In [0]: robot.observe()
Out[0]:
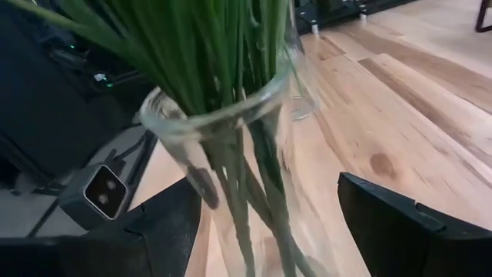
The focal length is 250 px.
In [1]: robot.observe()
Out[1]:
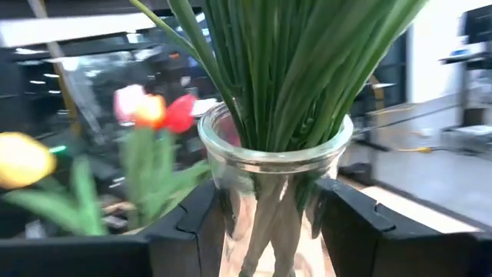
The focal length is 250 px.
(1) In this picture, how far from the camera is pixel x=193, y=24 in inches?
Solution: 2.7 inches
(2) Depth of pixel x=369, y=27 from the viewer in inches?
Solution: 2.4 inches
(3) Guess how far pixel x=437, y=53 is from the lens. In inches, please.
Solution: 133.8 inches
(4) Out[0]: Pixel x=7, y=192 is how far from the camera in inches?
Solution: 80.1 inches
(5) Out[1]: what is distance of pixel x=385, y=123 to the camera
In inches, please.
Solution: 139.9 inches
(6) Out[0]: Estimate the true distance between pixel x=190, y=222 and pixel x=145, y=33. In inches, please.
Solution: 2.4 inches
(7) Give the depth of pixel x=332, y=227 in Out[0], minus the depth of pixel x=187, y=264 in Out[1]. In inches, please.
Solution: 5.1 inches
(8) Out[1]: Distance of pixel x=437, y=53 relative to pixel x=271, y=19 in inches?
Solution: 171.8 inches
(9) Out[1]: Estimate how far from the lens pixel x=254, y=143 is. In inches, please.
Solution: 3.2 inches
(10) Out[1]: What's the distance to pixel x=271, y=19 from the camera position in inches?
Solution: 2.5 inches
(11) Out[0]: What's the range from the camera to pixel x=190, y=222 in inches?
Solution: 3.4 inches
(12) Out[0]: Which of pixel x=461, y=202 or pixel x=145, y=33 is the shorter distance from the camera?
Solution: Pixel x=145, y=33
